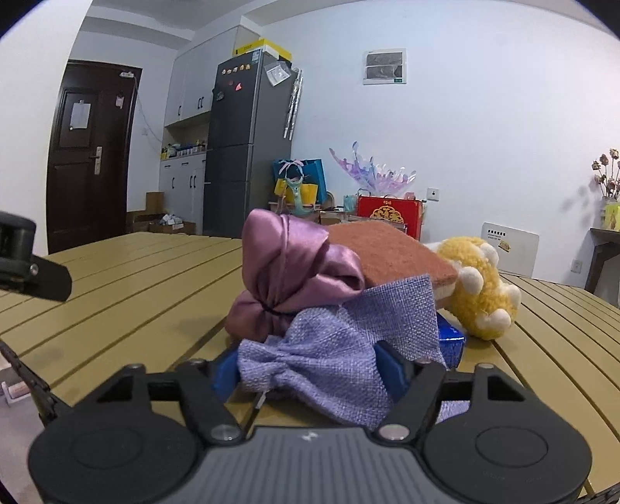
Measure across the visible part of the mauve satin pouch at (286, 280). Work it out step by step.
Real size: about 6.8 cm
Endpoints: (242, 272), (358, 294)
Apparent size = sqrt((358 - 242)^2 + (294 - 272)^2) = 118 px
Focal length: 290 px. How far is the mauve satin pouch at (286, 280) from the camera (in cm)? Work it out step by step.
Depth = focal length * real size / apparent size = 290 * 6.8 / 118 = 16.7 cm
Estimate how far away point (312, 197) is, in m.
2.08
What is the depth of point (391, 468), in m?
0.04
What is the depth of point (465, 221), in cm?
177.8
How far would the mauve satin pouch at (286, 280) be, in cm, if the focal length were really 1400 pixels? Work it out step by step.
Depth = focal length * real size / apparent size = 1400 * 6.8 / 118 = 80.7 cm
